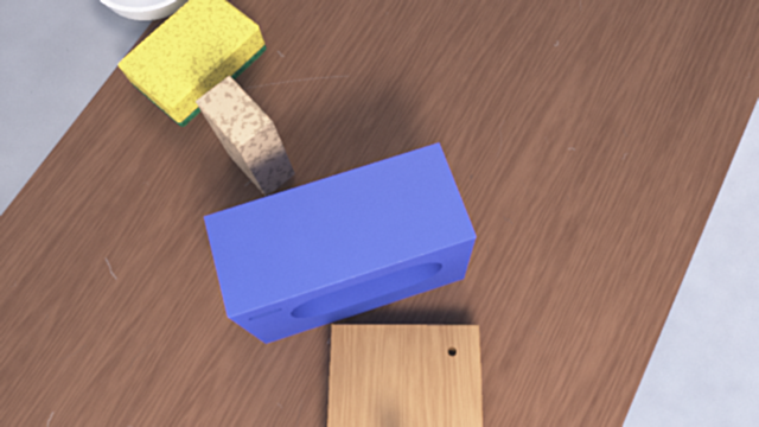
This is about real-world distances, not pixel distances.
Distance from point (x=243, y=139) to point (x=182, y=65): 111 mm
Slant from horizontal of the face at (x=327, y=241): 0 degrees
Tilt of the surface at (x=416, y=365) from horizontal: 0 degrees
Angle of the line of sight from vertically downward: 20 degrees
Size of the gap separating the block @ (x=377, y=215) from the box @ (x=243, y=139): 38 mm
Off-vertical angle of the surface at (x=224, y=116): 90 degrees
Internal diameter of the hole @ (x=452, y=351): 5 mm
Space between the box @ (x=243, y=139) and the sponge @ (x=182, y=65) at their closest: 41 mm
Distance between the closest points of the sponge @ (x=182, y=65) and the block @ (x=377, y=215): 110 mm
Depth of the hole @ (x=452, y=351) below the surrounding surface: 11 mm
